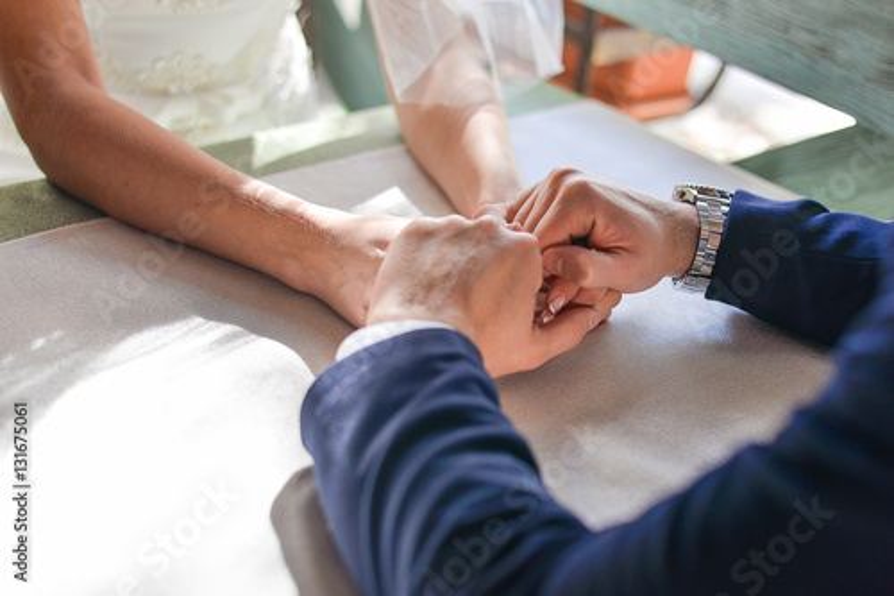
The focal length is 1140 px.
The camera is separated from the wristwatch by 70.7 centimetres.
